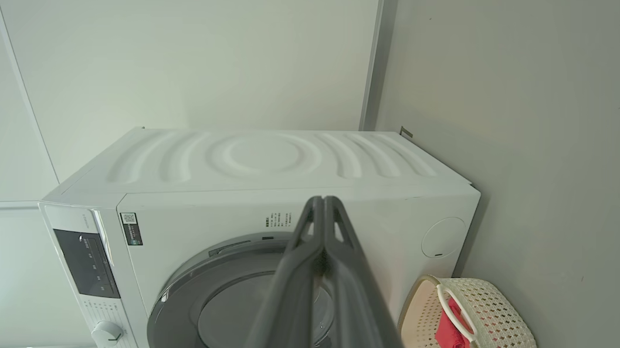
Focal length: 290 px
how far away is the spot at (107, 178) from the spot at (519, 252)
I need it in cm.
approx 78.7 cm
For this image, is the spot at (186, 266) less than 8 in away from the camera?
Nope
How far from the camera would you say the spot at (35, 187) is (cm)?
Around 98.3 cm.
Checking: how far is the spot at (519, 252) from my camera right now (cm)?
Approximately 49.8 cm.
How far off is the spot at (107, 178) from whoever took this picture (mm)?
It's roughly 556 mm from the lens.
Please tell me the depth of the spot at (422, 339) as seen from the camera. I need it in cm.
Estimated at 62.9 cm.
